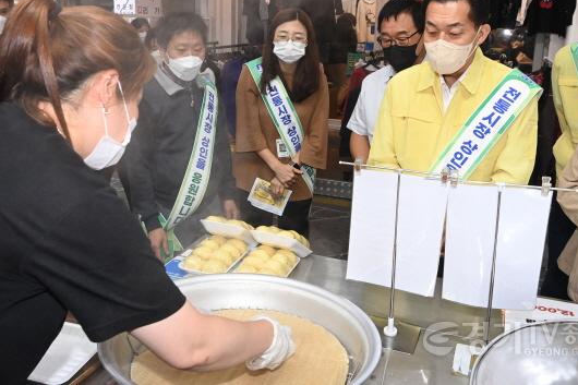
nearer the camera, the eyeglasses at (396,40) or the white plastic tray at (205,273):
the white plastic tray
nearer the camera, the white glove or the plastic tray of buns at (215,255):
the white glove
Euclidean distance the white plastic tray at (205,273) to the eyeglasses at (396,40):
1.3 m
